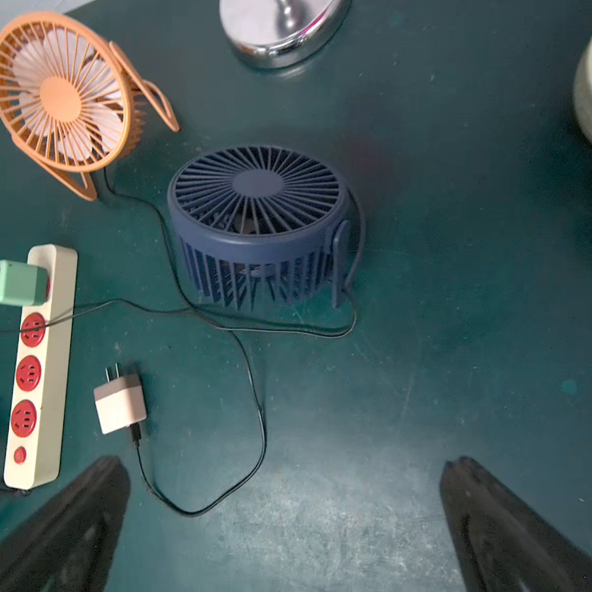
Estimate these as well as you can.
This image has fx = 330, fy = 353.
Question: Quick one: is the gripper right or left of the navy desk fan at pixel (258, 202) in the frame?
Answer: Right

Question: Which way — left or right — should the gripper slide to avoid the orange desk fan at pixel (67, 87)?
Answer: Right

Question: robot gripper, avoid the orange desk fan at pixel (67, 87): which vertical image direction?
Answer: Down

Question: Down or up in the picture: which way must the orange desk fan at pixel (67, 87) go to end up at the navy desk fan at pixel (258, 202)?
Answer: Down

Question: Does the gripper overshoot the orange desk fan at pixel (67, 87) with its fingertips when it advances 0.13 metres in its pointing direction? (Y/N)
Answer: N

